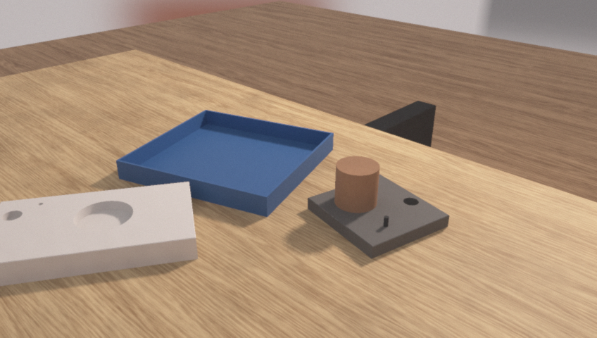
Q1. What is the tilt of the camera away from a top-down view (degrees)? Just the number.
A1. 63

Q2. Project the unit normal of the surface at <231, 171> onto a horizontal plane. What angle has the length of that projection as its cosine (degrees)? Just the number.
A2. 90

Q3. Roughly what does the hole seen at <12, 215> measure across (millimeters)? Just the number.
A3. 16

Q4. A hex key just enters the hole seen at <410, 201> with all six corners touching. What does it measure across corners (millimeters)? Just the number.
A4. 14

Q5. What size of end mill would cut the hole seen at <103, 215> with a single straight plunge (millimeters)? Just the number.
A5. 47

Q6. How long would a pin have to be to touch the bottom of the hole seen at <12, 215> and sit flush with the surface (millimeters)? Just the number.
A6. 6

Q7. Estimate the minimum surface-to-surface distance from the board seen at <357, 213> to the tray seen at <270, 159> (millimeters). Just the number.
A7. 27

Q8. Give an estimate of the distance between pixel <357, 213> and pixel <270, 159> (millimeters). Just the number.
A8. 148

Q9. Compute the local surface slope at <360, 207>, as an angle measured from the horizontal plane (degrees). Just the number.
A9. 90

